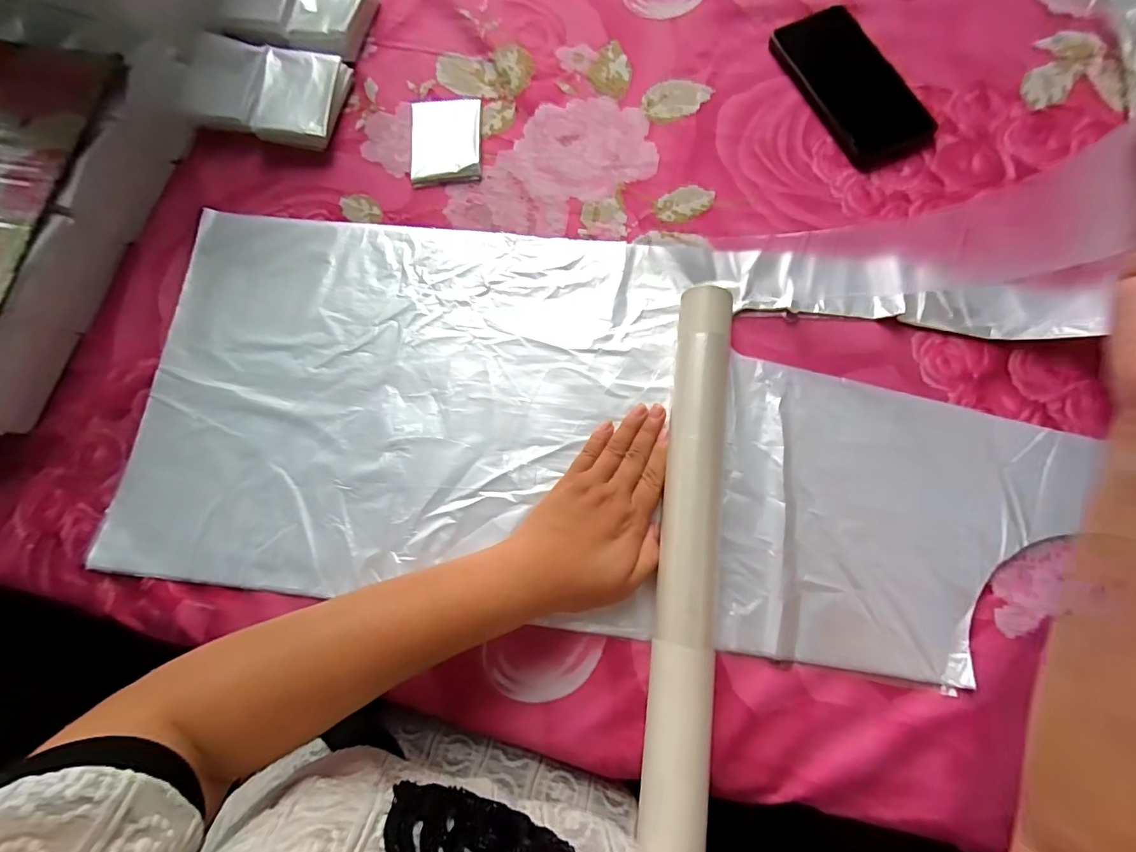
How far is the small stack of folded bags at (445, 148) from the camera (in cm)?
43.5
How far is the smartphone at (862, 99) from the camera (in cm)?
43.1
